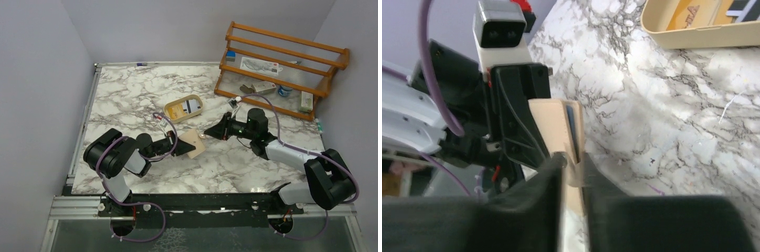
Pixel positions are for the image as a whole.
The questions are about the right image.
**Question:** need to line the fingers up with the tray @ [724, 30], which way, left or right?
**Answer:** Right.

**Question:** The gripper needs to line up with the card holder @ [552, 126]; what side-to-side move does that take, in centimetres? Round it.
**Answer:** Left 2 centimetres.

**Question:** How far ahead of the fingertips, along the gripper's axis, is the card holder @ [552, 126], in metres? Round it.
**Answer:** ~0.05 metres.

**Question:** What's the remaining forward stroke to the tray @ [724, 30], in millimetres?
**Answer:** ~130 millimetres.

